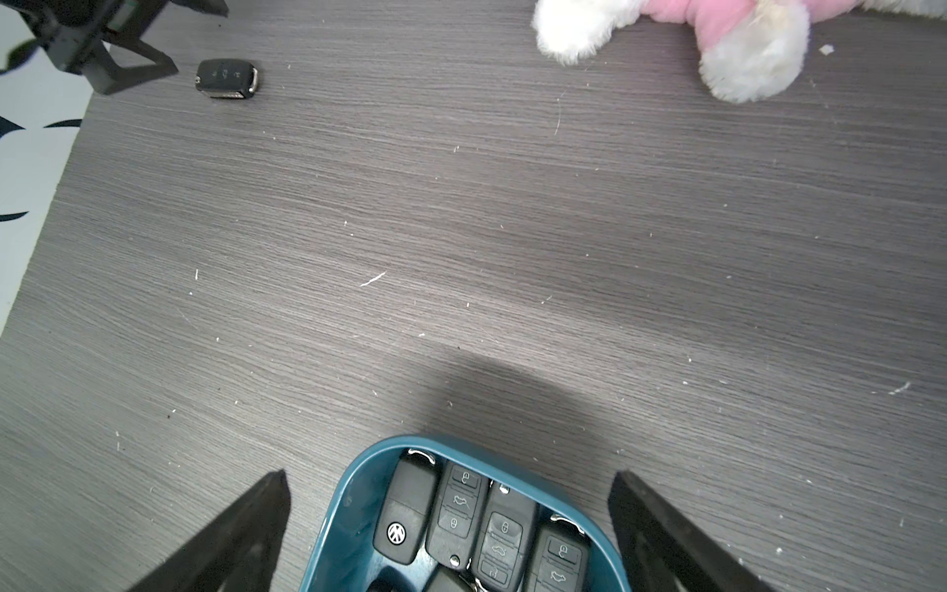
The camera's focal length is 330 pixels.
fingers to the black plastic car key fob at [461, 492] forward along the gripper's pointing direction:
7.6 cm.
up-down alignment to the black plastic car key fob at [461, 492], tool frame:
Down 11.2 cm.
